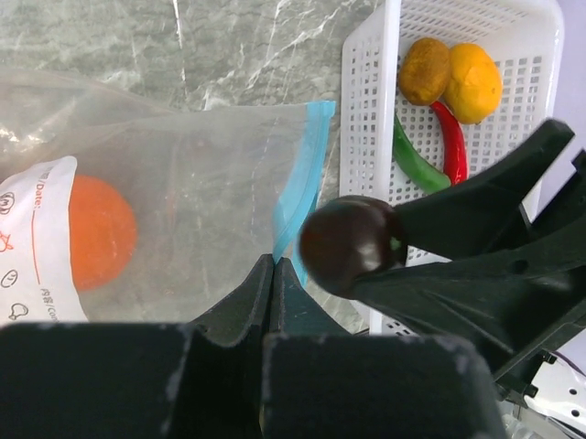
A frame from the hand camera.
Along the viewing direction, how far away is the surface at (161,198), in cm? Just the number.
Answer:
30.4
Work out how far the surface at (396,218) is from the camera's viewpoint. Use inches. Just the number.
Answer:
8.2
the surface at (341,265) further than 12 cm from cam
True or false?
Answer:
true
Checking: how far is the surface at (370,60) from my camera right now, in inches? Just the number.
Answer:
11.6
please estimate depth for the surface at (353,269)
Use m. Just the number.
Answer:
0.190
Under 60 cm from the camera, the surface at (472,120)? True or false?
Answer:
true
